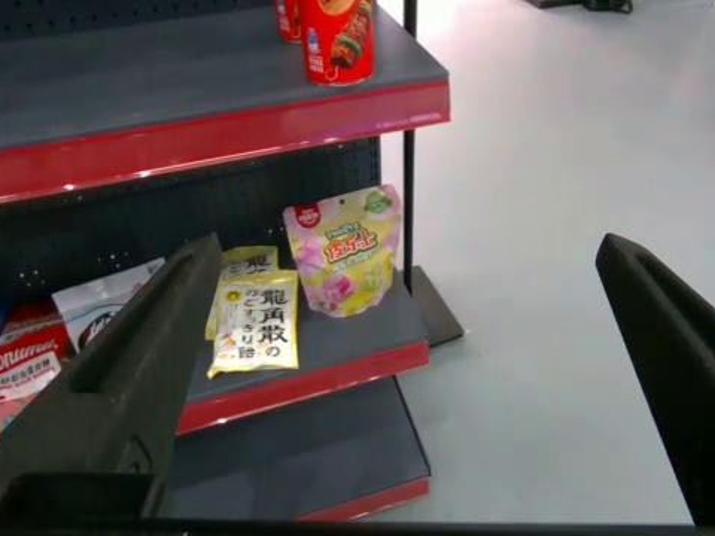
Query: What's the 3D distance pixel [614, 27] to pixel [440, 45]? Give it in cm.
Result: Looks like 117.2 centimeters.
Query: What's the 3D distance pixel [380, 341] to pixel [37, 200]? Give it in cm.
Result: Looks like 57.6 centimeters.
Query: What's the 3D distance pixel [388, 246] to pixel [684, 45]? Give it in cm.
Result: Looks like 318.1 centimeters.
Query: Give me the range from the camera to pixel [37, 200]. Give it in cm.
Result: 77.1 centimeters.
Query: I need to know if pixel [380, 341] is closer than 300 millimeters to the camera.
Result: nope
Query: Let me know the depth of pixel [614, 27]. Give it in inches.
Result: Looks like 122.7 inches.
